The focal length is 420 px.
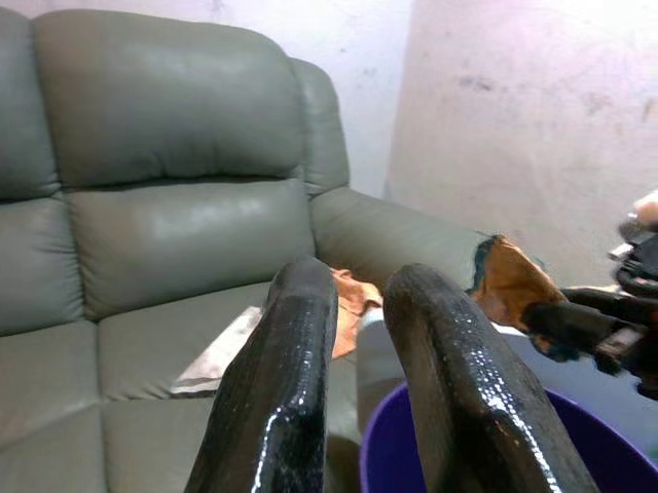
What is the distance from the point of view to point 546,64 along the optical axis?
103.5 cm

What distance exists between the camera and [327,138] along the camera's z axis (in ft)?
3.655

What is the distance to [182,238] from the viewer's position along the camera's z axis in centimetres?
87.0

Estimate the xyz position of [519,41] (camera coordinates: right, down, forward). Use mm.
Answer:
(491, -537, 1087)

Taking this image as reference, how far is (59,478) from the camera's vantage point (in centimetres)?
48.5

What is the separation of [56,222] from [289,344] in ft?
3.082

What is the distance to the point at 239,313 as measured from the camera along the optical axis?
2.706 feet

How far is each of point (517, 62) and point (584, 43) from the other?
171mm

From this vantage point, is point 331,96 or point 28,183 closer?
point 28,183

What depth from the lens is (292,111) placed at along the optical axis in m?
1.017

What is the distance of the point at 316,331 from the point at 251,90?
3.108 ft

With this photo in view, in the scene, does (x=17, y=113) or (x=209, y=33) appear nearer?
(x=17, y=113)

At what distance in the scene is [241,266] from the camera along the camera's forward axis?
3.028ft

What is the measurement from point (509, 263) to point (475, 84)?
42.98 inches

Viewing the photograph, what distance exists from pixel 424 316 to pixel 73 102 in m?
0.949

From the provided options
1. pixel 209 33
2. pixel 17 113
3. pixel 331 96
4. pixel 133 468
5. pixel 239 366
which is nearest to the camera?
pixel 239 366

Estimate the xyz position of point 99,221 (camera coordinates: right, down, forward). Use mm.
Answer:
(-475, -49, 840)

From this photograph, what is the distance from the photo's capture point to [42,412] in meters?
0.578

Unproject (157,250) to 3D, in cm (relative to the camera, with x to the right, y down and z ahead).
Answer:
(-35.9, 1.0, 85.0)

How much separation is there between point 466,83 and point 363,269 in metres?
0.711

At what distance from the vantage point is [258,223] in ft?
3.111

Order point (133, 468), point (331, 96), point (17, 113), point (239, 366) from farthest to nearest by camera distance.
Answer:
1. point (331, 96)
2. point (17, 113)
3. point (133, 468)
4. point (239, 366)

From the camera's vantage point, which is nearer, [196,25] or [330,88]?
[196,25]
